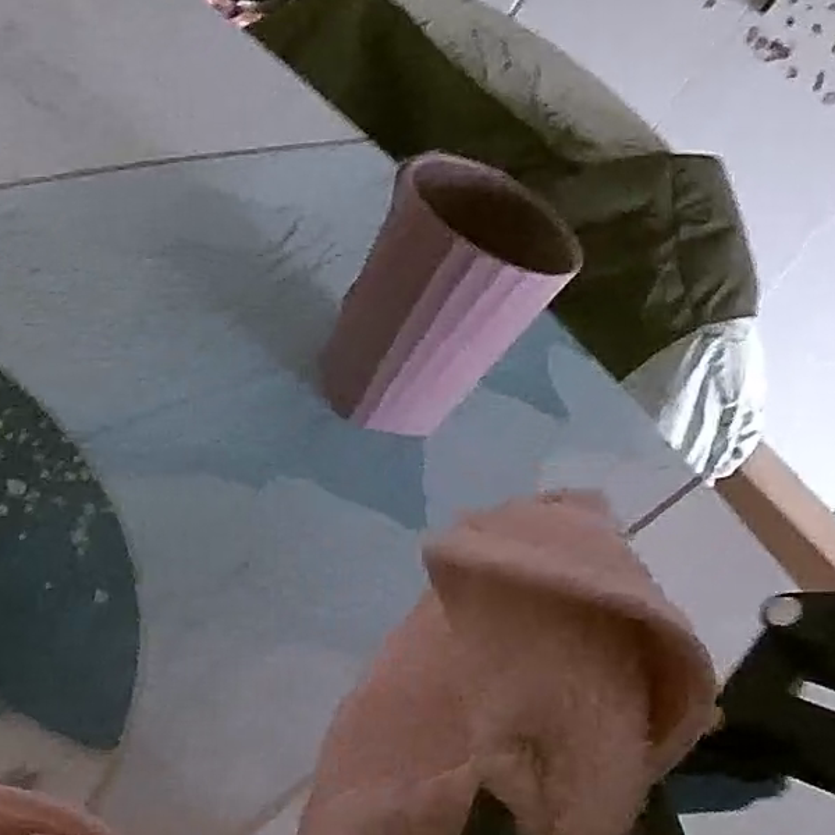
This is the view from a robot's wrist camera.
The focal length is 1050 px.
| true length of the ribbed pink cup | 4.6 inches |
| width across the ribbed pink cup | 2.7 inches |
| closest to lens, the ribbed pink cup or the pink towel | the pink towel |
